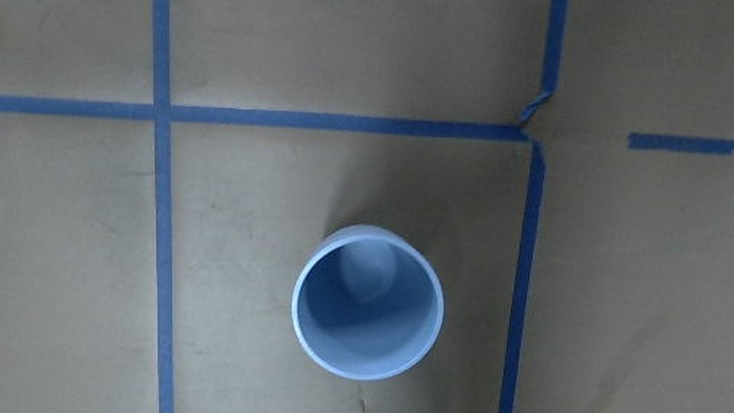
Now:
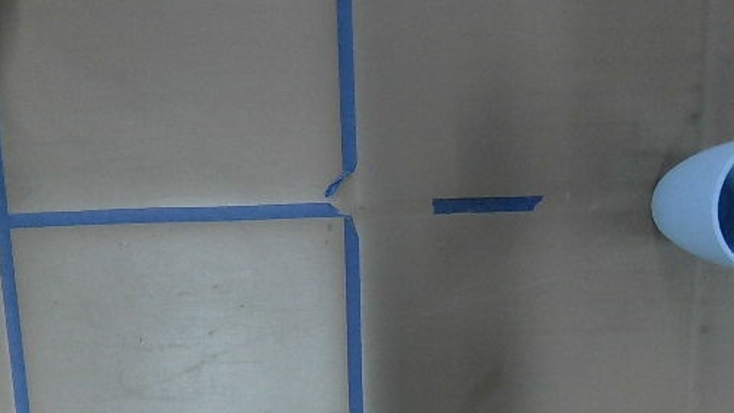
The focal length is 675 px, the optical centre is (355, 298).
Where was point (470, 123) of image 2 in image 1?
[683, 51]
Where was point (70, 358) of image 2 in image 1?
[222, 267]
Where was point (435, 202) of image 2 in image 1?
[631, 136]
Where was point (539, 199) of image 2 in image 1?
out of view
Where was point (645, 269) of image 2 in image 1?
out of view
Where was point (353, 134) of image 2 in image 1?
[557, 52]
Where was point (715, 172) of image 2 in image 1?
out of view
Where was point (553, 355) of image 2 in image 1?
[722, 305]
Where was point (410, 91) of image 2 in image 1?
[625, 9]
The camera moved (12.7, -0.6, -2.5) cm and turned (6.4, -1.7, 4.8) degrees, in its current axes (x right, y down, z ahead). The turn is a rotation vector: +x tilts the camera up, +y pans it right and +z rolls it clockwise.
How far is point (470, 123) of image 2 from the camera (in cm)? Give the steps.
Match in image 1: (683, 51)
Lens distortion: small
With the camera's turn undone = (683, 51) rotated by (-6.4, 1.7, -4.8) degrees = (677, 104)
Shift in x = 677 - 470 = 207 px
Pixels from centre = 677 - 355 = 322 px
Depth = (focal length * move right - pixels from centre * move ahead) / shift = (675 * 12.7 - 322 * (-2.5)) / 207 = (8572.5 - (-805)) / 207 = 9377.5 / 207 = 45.3 cm
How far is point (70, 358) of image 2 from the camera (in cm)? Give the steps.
Match in image 1: (222, 267)
Lens distortion: small
With the camera's turn undone = (222, 267) rotated by (-6.4, 1.7, -4.8) degrees = (243, 353)
Shift in x = 243 - 70 = 173 px
Pixels from centre = 243 - 355 = -112 px
Depth = (focal length * move right - pixels from centre * move ahead) / shift = (675 * 12.7 - (-112) * (-2.5)) / 173 = (8572.5 - 280) / 173 = 8292.5 / 173 = 47.9 cm
